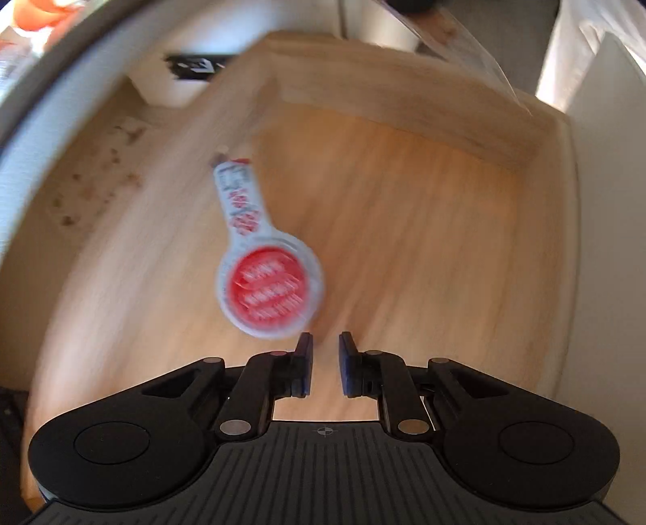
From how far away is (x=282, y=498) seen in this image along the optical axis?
42 millimetres

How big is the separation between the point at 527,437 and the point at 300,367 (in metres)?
0.076

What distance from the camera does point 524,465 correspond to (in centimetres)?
4.3

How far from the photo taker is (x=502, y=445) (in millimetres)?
51

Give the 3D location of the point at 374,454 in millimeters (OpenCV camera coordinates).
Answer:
(10, 38, 54)

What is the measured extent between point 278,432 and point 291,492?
18mm

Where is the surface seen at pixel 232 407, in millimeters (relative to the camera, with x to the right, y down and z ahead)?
(-23, 34, 67)

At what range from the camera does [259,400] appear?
71 mm

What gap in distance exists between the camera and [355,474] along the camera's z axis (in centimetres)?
4.8

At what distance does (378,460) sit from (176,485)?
0.132 feet

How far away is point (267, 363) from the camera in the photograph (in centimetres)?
9.2

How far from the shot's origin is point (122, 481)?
3.8 centimetres

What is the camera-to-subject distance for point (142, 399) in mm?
65

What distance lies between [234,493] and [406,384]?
0.055 meters

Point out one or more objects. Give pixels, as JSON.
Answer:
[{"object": "wooden drawer", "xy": [424, 242]}]

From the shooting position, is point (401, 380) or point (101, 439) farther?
point (401, 380)

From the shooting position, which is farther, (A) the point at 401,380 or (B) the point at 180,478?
(A) the point at 401,380
